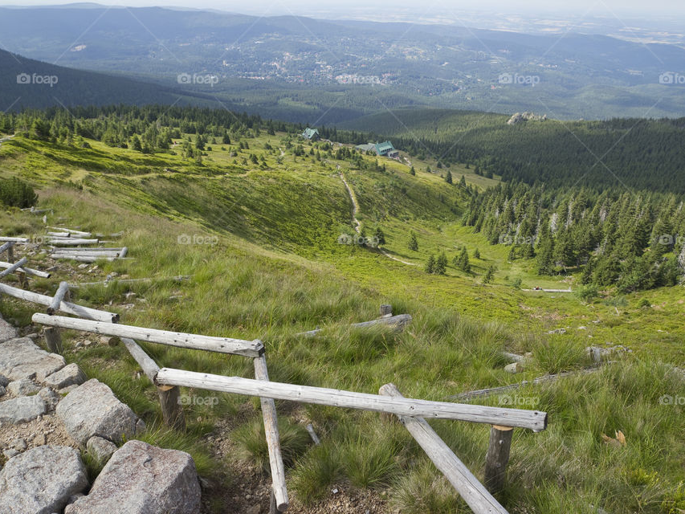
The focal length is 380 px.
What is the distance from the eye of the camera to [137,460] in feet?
12.9

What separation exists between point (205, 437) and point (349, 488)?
2.14 metres

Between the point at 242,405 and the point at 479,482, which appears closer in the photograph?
the point at 479,482

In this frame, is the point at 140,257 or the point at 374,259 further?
the point at 374,259

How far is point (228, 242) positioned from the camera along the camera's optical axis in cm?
2894

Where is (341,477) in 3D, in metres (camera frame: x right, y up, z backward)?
(-0.01, -2.46, -4.26)

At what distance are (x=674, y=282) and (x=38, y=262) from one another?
291ft

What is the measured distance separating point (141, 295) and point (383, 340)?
20.9 feet

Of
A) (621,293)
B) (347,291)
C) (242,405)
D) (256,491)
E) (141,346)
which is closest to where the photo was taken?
(256,491)

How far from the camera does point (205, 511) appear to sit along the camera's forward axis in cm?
405

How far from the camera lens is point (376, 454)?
4.25m

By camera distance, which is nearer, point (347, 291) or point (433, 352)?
point (433, 352)

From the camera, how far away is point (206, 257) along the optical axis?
1328 cm

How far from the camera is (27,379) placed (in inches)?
209

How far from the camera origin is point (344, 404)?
4.34m

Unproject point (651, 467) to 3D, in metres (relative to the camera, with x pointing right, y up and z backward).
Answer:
(3.59, -2.45, -4.43)

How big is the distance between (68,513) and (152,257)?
10514 mm

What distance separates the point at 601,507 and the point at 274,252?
3739 centimetres

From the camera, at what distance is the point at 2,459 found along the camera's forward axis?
13.4 feet

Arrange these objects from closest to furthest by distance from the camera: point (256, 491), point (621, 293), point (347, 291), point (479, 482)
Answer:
point (479, 482) → point (256, 491) → point (347, 291) → point (621, 293)

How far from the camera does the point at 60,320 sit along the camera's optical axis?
6.27 metres

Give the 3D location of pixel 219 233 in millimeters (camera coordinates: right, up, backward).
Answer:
(-12533, 2393, -38949)

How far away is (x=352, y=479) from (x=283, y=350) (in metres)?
3.16
